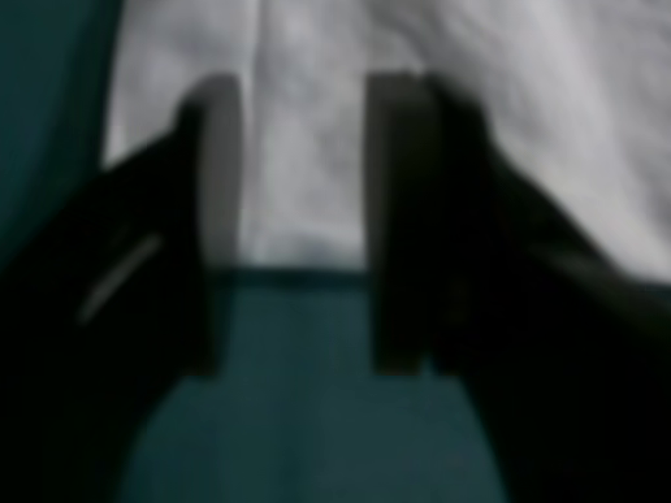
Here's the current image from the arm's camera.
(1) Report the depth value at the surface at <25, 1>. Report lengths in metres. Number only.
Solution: 0.14
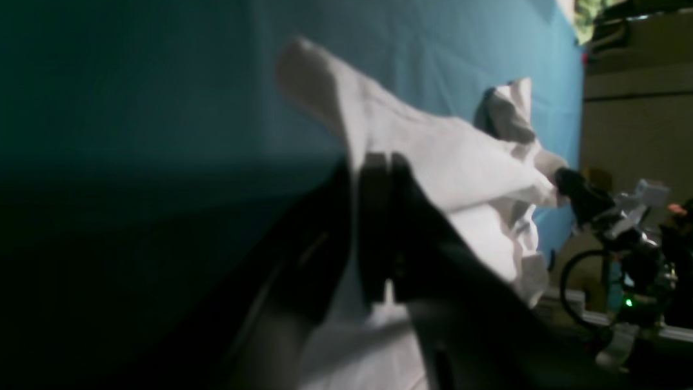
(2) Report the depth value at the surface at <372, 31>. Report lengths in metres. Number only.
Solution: 0.26
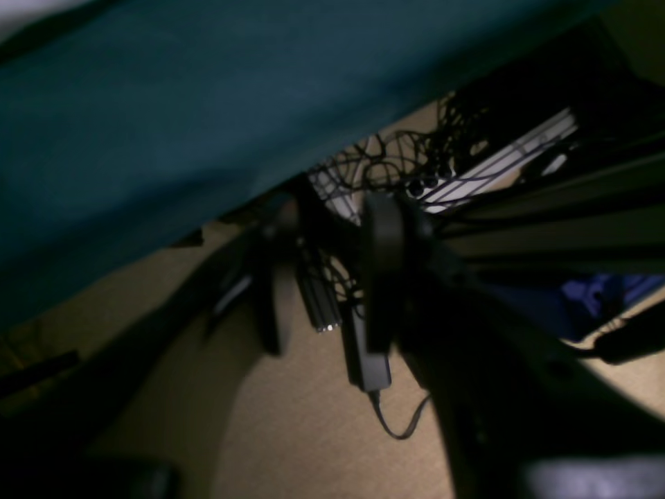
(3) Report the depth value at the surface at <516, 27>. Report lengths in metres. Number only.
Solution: 0.17
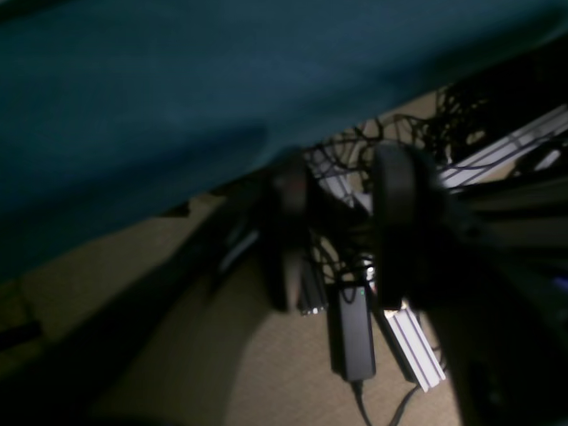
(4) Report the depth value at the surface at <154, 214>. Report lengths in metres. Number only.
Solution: 0.19
